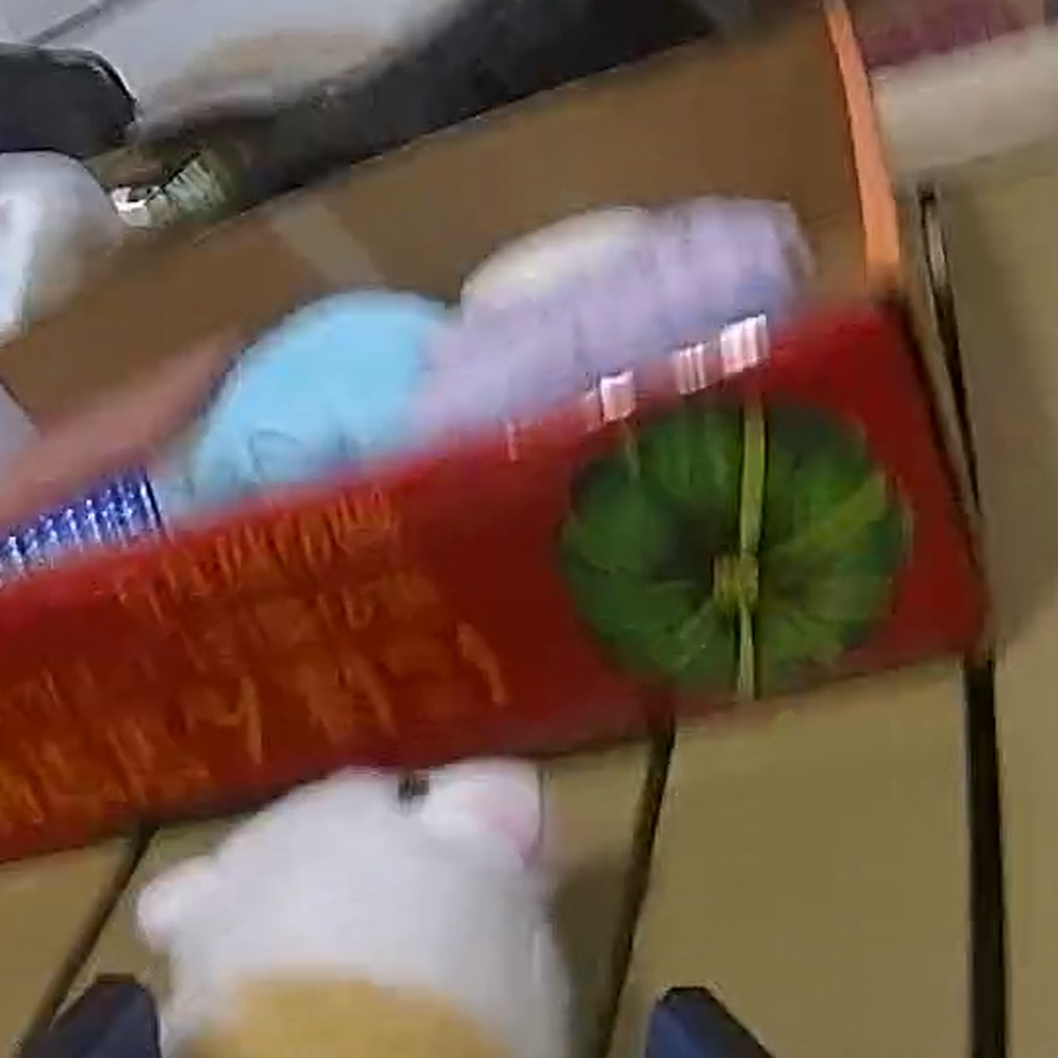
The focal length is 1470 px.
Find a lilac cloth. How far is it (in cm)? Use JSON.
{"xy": [718, 263], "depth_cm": 31.9}
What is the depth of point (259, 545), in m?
0.247
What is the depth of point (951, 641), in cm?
23.3
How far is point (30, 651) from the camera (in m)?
0.276
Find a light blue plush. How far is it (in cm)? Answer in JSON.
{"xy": [326, 386], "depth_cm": 39.6}
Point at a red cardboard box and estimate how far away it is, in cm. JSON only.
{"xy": [567, 580], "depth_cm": 23.9}
